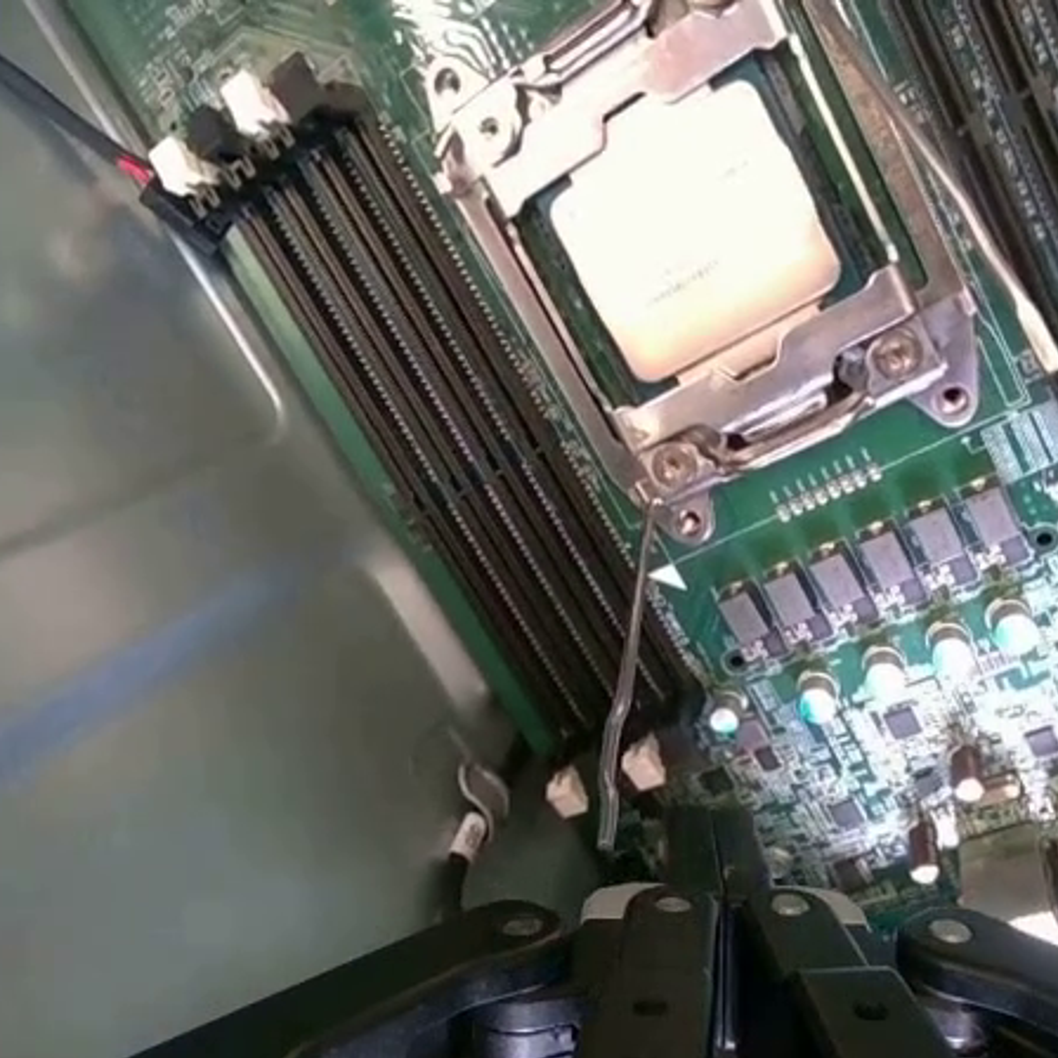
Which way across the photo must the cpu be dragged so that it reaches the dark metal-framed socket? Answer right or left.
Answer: right
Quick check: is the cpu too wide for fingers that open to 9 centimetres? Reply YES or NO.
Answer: NO
